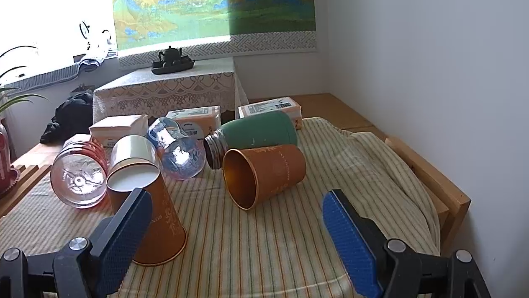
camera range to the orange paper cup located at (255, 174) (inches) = 10.3
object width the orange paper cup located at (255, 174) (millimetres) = 58
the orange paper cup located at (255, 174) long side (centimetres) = 10.0
